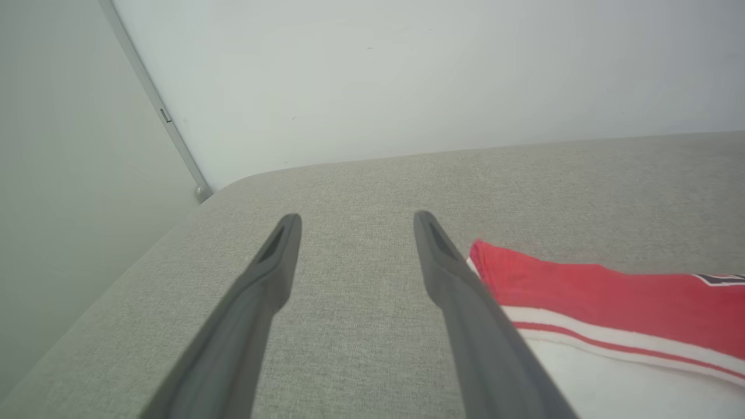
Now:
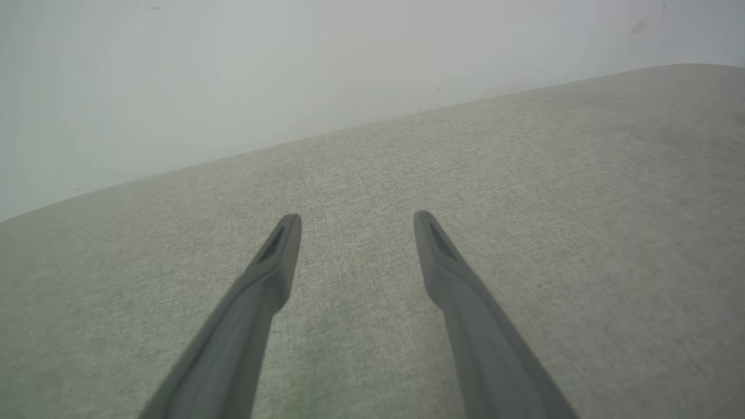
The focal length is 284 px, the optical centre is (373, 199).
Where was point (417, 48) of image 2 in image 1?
[568, 85]
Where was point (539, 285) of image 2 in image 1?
[637, 259]
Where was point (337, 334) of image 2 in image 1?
[504, 256]
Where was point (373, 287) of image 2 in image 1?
[526, 240]
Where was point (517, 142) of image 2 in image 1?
[648, 175]
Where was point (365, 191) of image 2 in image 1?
[519, 190]
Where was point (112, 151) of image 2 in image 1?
[318, 140]
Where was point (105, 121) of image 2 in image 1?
[319, 119]
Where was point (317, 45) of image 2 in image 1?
[481, 79]
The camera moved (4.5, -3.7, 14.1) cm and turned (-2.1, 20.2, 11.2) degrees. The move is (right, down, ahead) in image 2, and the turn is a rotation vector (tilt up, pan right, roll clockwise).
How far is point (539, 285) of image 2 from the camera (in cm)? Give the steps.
Match in image 1: (637, 259)
Lens distortion: too large to triangulate
Estimated depth ≈ 13.5 cm
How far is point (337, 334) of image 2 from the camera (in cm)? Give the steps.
Match in image 1: (504, 256)
Lens distortion: small
Corrected for the turn = (504, 256) rotated by (2.1, -20.2, -11.2) degrees = (402, 226)
Shift in y = 226 − 334 = -108 px
Pixels from centre = 226 − 199 = 27 px
Depth = (focal length × move down − pixels from centre × move ahead) ÷ shift = (284 × (-3.7) − 27 × 14.1) ÷ (-108) = (-1050.8 − 380.7) ÷ (-108) = -1431.5 ÷ (-108) = 13.3 cm
